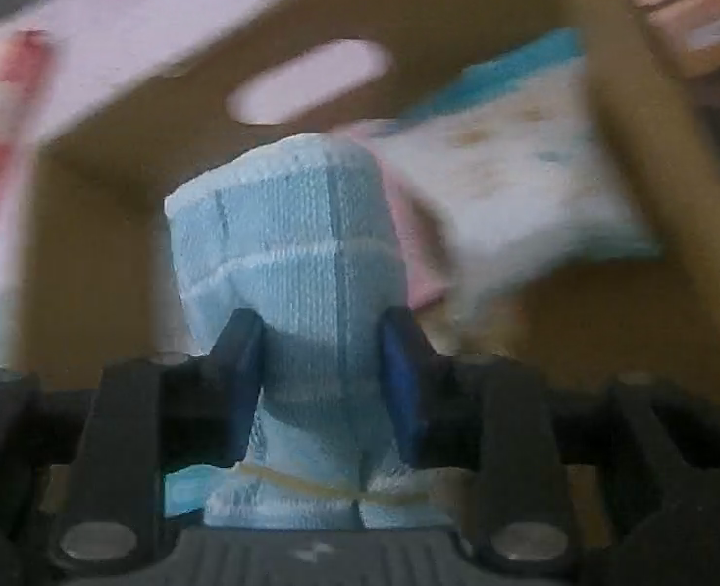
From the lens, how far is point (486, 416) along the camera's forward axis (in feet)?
0.275

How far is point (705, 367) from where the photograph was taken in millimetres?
276

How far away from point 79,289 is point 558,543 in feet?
1.131

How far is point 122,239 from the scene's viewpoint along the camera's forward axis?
1.322ft

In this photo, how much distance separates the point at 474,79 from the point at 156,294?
8.47 inches

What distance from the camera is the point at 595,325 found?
30.4 cm

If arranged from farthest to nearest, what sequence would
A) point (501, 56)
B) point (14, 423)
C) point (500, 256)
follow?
1. point (501, 56)
2. point (500, 256)
3. point (14, 423)

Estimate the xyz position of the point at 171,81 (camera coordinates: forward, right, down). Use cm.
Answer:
(32.1, -8.8, -9.7)

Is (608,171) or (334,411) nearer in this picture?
(334,411)

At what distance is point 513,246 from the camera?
273 millimetres

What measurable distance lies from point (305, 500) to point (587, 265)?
21.4cm

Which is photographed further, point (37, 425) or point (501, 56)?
point (501, 56)

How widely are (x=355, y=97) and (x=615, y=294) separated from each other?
155 mm

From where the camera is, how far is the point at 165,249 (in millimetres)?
423

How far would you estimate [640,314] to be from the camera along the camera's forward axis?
0.296 m

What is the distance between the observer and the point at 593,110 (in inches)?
11.70

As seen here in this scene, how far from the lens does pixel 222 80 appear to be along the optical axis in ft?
1.063

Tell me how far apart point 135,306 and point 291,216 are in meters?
0.289

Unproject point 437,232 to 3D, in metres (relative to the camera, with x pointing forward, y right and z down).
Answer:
(0.303, 0.032, -0.025)

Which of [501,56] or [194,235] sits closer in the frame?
[194,235]

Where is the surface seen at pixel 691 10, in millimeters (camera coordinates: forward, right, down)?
(390, 207, -164)

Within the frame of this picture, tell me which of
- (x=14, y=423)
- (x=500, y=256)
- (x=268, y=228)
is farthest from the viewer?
(x=500, y=256)

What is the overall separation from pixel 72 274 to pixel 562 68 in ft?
0.868
